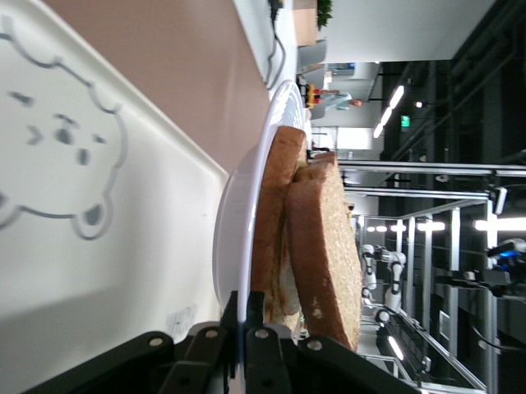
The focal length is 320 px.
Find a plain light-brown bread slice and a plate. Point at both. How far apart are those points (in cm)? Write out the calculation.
Plain light-brown bread slice: at (324, 254), depth ≈ 16.1 cm
Plate: at (236, 215), depth ≈ 17.1 cm
Gap across the image ≈ 4.9 cm
Depth gap = 17.1 - 16.1 = 1.0 cm
Straight-line distance = sqrt(gap across the image^2 + depth gap^2) = sqrt(4.9^2 + 1.0^2) = 5.0 cm
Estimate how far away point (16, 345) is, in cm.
16.0
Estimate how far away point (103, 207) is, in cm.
21.9
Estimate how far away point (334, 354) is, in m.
0.10
